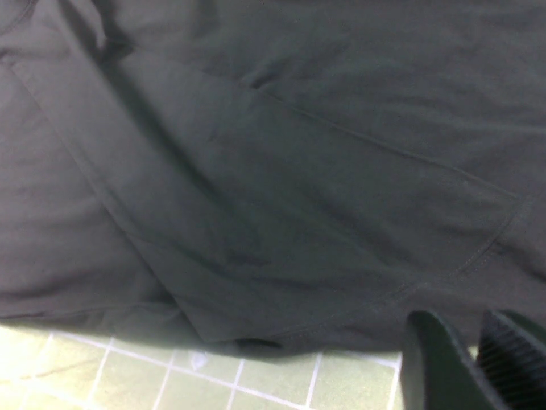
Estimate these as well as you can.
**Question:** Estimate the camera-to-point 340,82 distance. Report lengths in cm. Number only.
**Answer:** 40.2

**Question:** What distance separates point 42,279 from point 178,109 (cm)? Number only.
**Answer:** 16.8

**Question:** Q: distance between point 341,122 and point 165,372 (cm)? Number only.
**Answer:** 21.9

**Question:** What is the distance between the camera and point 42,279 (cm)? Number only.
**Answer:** 39.0

